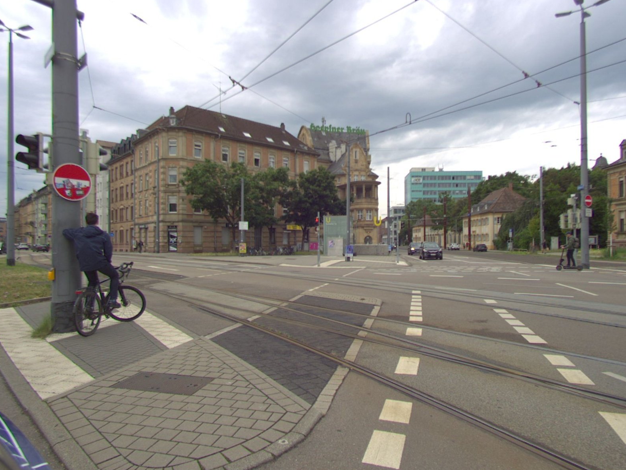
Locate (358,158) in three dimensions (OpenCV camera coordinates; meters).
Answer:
(9.03, -14.62, 77.71)

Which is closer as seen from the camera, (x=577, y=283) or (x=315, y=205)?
(x=577, y=283)

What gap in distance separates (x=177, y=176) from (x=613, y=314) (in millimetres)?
48579

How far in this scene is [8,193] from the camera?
24.2 metres

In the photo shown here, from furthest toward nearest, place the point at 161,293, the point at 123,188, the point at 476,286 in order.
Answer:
1. the point at 123,188
2. the point at 476,286
3. the point at 161,293

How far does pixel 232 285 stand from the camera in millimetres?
13416

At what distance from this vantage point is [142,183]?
55.3 meters

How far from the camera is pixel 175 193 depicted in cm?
4967

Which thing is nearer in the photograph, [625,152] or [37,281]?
[37,281]

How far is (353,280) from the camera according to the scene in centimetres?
1544

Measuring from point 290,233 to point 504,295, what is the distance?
51148 mm

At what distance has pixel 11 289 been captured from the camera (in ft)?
38.3

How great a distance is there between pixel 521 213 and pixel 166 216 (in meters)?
56.6

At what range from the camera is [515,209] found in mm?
71476

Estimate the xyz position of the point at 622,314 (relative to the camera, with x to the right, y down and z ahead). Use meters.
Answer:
(6.14, 1.53, 7.74)

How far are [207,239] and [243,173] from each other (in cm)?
1082

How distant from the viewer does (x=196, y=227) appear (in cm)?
5125

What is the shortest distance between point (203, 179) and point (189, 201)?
3698 millimetres

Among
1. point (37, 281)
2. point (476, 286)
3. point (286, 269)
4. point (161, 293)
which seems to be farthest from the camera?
point (286, 269)

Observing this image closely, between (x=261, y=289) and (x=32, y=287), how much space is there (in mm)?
6792

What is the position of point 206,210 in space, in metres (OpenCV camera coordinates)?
(-11.99, -2.71, 44.86)

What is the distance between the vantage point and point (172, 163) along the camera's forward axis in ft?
163

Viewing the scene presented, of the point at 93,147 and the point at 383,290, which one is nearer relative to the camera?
the point at 93,147
